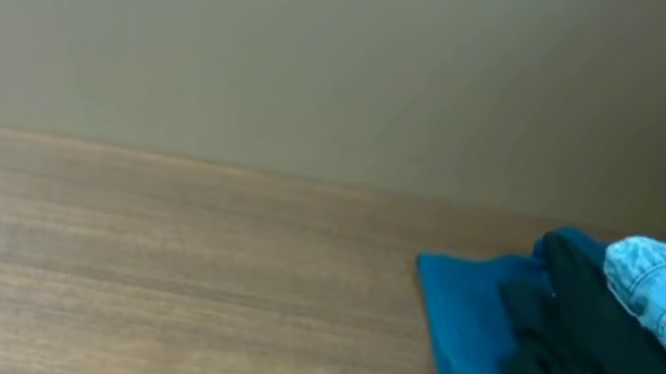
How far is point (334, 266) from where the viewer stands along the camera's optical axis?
0.49 m

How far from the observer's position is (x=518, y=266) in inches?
20.12

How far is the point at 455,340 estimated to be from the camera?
1.385 ft

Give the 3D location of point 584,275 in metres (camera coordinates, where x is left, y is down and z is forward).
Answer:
(-0.183, 0.065, 0.447)

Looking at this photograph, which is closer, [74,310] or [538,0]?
[74,310]

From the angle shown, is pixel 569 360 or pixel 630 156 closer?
pixel 569 360

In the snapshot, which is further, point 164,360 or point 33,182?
point 33,182

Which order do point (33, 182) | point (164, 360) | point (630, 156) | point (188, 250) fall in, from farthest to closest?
point (630, 156), point (33, 182), point (188, 250), point (164, 360)

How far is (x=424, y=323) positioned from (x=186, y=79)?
1.061ft

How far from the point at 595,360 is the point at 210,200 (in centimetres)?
33.9

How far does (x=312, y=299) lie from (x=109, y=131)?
0.30 m

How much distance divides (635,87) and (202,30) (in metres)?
0.43

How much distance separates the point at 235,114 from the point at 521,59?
0.29 meters

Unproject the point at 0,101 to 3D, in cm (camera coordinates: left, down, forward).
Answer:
(33.4, -8.6, 57.6)

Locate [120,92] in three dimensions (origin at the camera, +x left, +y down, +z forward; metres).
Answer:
(0.212, -0.094, 0.579)

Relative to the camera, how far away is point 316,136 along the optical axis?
0.61 meters

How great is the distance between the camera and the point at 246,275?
0.45 meters

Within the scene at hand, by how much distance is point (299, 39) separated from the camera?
22.27 inches

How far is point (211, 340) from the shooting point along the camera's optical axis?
15.03 inches

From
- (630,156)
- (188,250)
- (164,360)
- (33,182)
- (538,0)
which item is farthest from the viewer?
(630,156)

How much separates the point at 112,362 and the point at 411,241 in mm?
304

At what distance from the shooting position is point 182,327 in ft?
1.27

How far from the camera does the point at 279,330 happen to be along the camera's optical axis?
1.326 ft
